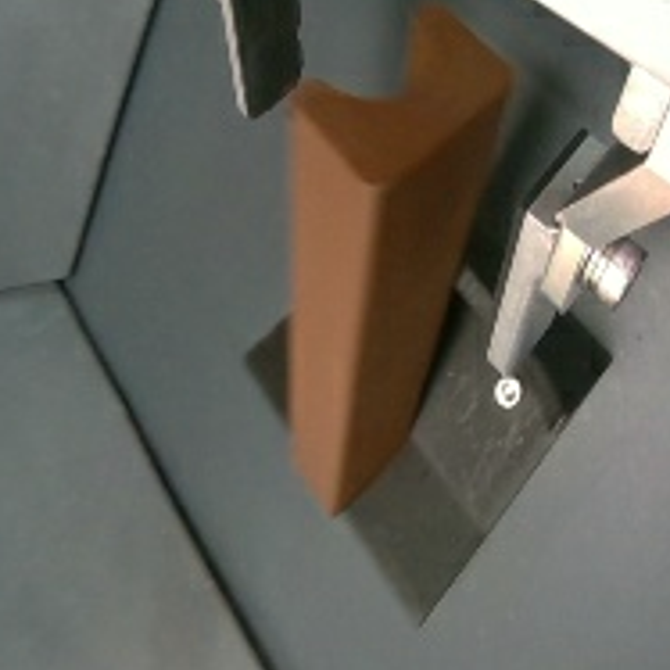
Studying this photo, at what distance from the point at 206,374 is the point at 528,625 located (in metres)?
0.20

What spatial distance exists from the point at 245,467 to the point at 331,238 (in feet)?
0.71

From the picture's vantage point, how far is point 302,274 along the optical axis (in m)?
0.15

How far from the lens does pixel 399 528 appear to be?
0.788ft

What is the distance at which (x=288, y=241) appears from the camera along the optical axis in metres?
0.29

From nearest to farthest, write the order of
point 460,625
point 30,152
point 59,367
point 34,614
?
point 460,625 → point 34,614 → point 30,152 → point 59,367

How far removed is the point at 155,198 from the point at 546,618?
280 millimetres

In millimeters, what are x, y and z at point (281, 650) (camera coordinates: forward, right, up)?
(326, -31, -135)

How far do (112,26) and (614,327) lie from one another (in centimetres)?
30.4

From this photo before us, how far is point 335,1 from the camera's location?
263 mm

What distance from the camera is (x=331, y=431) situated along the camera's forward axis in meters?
0.19

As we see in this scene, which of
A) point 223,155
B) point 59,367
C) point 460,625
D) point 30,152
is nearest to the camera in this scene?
point 460,625

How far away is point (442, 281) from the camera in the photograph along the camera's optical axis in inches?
6.73

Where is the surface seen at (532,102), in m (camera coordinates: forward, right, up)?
(0.216, 0.078, 0.069)

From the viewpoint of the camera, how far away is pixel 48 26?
1.092 feet

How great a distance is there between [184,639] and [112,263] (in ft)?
0.62

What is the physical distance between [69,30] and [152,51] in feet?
0.16

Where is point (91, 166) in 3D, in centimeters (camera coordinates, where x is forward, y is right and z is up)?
(37.2, -16.2, 8.4)

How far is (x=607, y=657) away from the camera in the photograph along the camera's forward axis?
221mm

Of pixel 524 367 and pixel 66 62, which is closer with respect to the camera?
pixel 524 367

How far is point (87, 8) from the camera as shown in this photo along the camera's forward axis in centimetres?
32.9

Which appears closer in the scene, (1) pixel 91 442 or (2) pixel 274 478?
(2) pixel 274 478

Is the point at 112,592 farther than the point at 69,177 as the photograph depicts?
No
